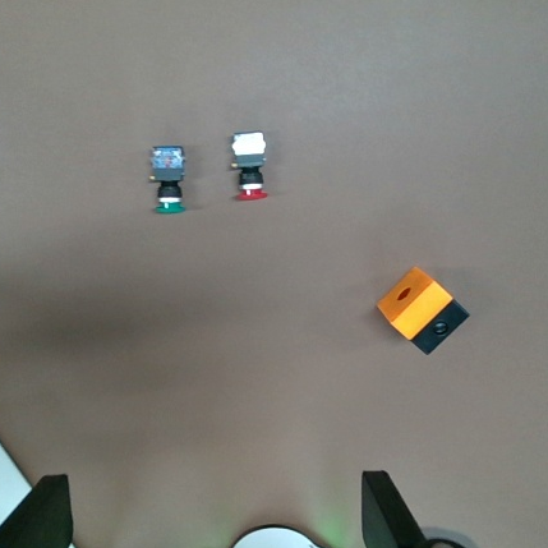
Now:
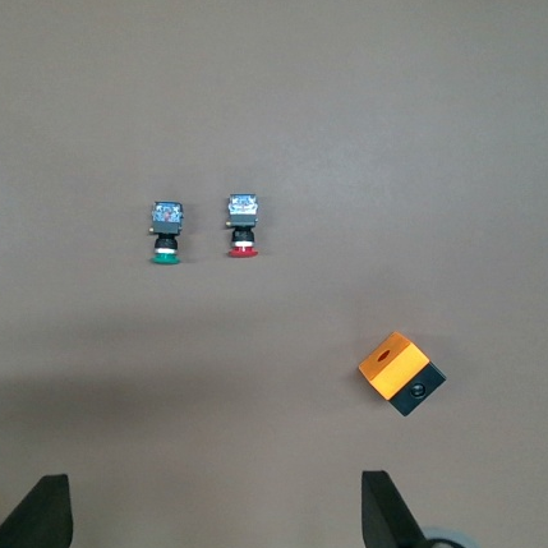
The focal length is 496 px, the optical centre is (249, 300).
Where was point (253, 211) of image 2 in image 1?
[260, 150]
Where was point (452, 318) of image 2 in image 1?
[474, 249]
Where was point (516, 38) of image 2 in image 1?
out of view
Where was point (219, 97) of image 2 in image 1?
[213, 20]
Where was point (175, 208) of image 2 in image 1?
[176, 153]
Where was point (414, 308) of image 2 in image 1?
[434, 241]
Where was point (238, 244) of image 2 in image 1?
[246, 187]
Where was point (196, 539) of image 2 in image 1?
[224, 477]
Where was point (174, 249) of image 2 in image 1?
[178, 197]
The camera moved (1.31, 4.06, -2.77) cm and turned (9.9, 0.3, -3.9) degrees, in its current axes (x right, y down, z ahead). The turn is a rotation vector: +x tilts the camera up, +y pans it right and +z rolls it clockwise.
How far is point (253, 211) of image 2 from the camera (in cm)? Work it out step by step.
In image 1: (260, 150)
Lens distortion: small
Corrected for the turn = (260, 150) rotated by (-9.9, -0.3, 3.9) degrees = (264, 241)
Disparity in y = 241 - 211 = 30 px
Pixels from centre = 241 - 300 = -59 px
Depth = (focal length × move down - pixels from centre × move ahead) / disparity = (496 × 4.06 - (-59) × (-2.77)) / 30 = (2013.76 - 163.43) / 30 = 1850.33 / 30 = 61.7 cm
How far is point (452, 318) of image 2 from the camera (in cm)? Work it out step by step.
In image 1: (474, 249)
Lens distortion: small
Corrected for the turn = (474, 249) rotated by (-9.9, -0.3, 3.9) degrees = (471, 350)
Disparity in y = 350 - 318 = 32 px
Pixels from centre = 350 - 300 = 50 px
Depth = (focal length × move down - pixels from centre × move ahead) / disparity = (496 × 4.06 - 50 × (-2.77)) / 32 = (2013.76 - (-138.5)) / 32 = 2152.26 / 32 = 67.3 cm
